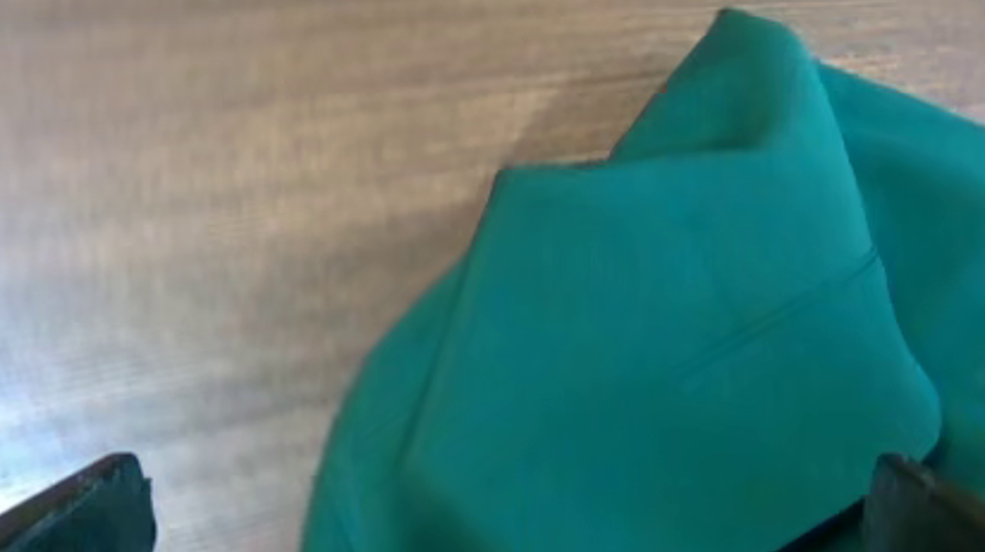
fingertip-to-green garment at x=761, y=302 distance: 87 mm
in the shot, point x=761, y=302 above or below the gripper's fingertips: above
